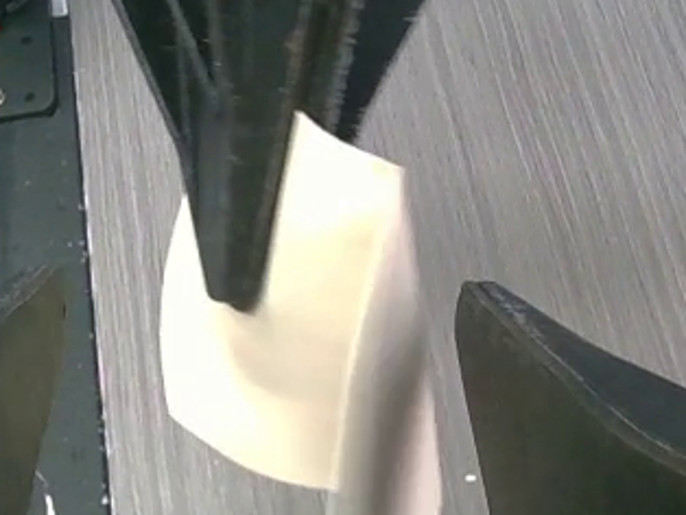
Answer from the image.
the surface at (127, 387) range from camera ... 46.9 centimeters
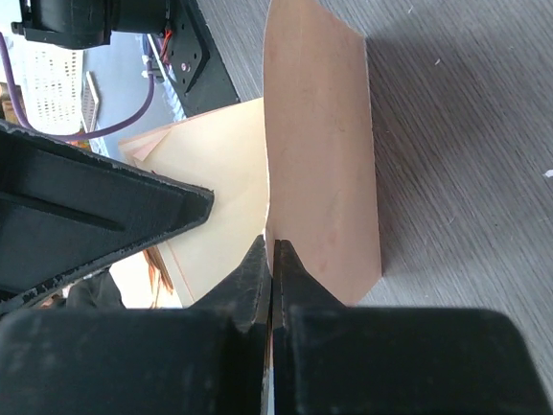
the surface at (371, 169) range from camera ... 23.8 centimeters
